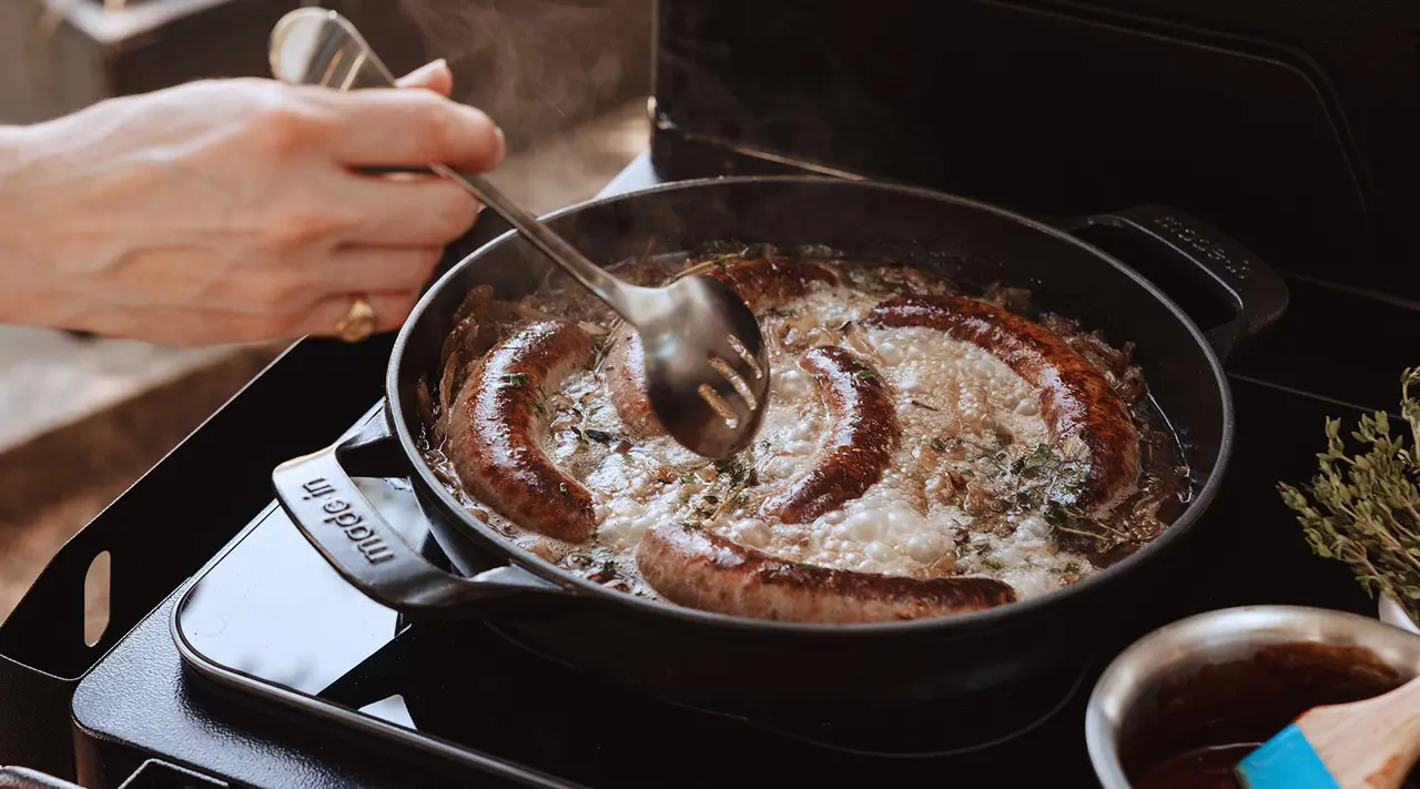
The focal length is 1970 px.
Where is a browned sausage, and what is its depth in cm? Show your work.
Location: (795, 583)
Opposite edges: (637, 563), (1014, 600)
Size in pixels = √((1014 − 637)² + (600 − 563)²) = 379 px
Actual size ≈ 13.4 cm
Distance = focal length × actual size / size in pixels = 1970 × 13.4 / 379 = 69.7 cm
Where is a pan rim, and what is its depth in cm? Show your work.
Location: (817, 630)
Opposite edges: (385, 408), (1226, 459)
Size in pixels = √((1226 − 385)² + (459 − 408)²) = 843 px
Actual size ≈ 28.8 cm
Distance = focal length × actual size / size in pixels = 1970 × 28.8 / 843 = 67.3 cm
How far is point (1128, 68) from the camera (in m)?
0.90
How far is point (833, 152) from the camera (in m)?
1.02
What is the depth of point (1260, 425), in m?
0.88
